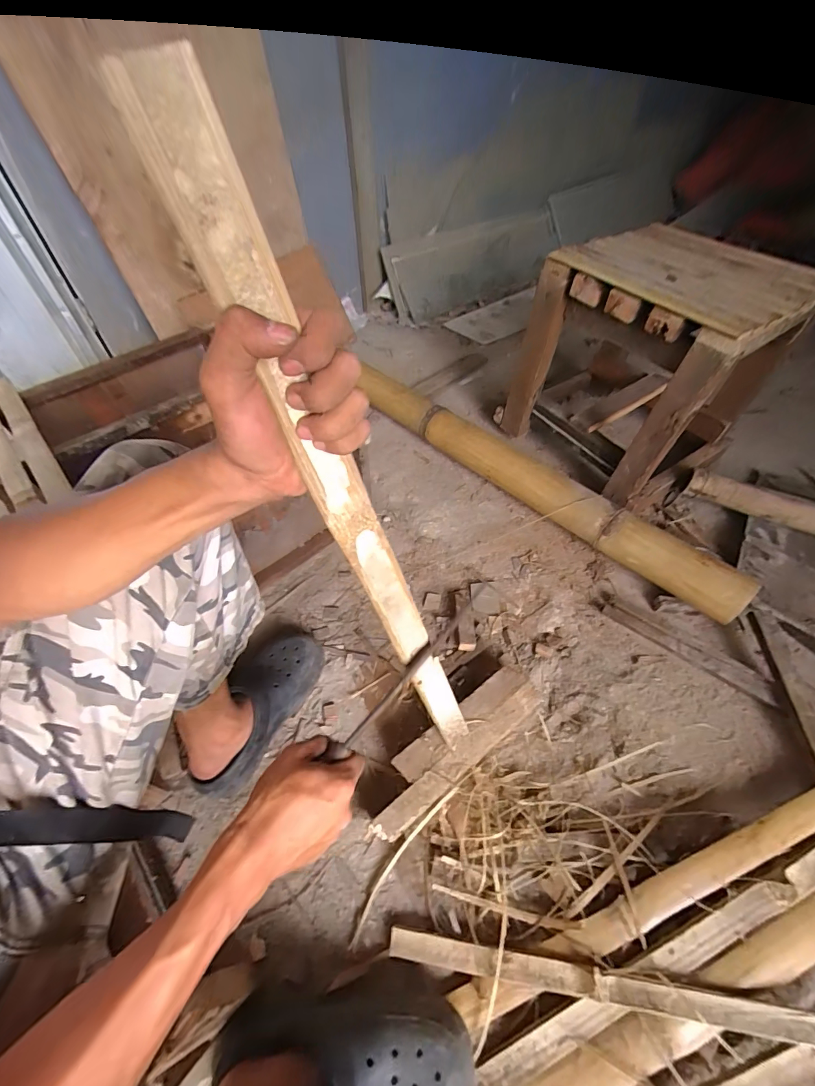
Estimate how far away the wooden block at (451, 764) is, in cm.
63.8
